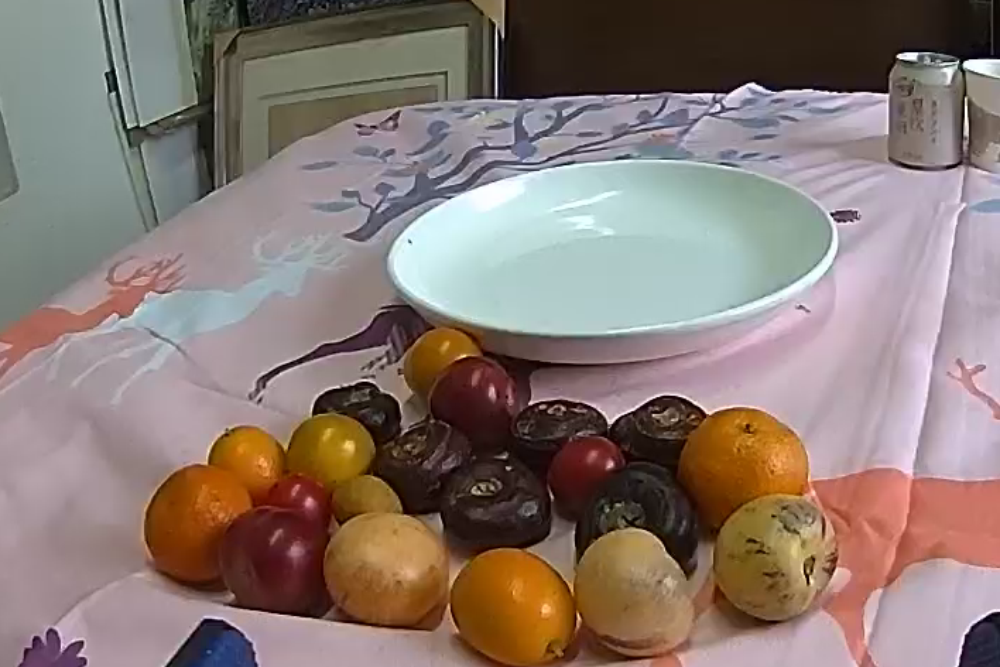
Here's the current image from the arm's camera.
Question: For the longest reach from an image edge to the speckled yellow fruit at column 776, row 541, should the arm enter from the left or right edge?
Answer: left

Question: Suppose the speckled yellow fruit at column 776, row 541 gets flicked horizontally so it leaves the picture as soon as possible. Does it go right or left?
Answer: right

